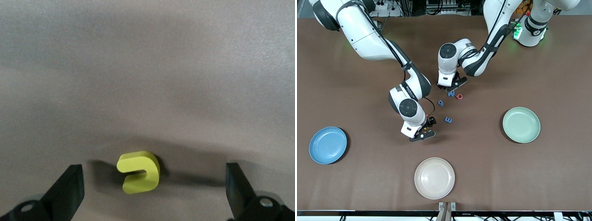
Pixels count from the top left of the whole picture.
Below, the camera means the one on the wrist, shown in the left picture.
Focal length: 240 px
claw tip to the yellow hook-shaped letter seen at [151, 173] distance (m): 0.018
